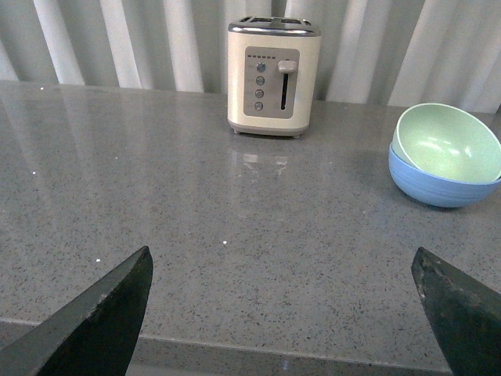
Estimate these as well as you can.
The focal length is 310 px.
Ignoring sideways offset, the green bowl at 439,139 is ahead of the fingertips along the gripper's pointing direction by 34.5 cm.
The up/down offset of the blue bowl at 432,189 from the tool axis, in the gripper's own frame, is 11.0 cm down.
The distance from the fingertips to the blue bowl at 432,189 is 33.5 cm.
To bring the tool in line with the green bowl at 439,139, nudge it right.
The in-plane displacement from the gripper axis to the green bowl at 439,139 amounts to 26.3 cm to the right and 8.6 cm down.
